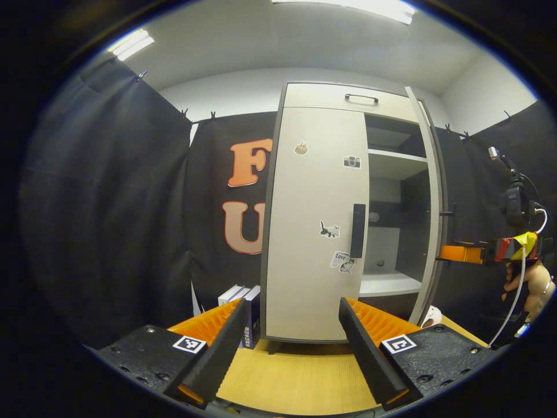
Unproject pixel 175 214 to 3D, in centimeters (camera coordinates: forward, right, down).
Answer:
(99.0, -61.9, 3.5)

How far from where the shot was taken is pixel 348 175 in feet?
1.491

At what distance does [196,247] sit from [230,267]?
25.9 cm

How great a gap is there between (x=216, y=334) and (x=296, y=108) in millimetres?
617

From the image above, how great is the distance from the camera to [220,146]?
109.8 centimetres

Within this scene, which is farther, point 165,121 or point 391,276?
point 165,121

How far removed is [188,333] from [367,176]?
0.505m

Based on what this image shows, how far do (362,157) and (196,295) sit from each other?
1.308 m

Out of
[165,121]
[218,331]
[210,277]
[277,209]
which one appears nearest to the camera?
[218,331]

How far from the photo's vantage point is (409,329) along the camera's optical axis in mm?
68

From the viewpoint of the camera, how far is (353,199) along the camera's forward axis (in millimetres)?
447

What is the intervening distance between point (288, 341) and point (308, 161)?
2.053 feet

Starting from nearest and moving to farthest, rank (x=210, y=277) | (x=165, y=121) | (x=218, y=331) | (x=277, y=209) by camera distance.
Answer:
(x=218, y=331)
(x=277, y=209)
(x=165, y=121)
(x=210, y=277)

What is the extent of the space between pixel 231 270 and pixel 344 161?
0.933 meters

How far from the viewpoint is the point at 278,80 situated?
44.39 inches

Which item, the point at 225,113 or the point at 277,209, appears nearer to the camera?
the point at 277,209

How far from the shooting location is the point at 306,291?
449 mm

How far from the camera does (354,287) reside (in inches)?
16.77

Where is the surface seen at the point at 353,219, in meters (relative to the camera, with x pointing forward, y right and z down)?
(0.442, 0.188, 0.029)

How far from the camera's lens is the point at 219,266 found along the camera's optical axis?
3.449ft

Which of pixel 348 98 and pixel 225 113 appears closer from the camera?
pixel 348 98

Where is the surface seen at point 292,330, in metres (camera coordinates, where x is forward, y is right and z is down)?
(0.450, 0.031, 0.416)

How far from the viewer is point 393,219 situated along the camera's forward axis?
70.0 centimetres
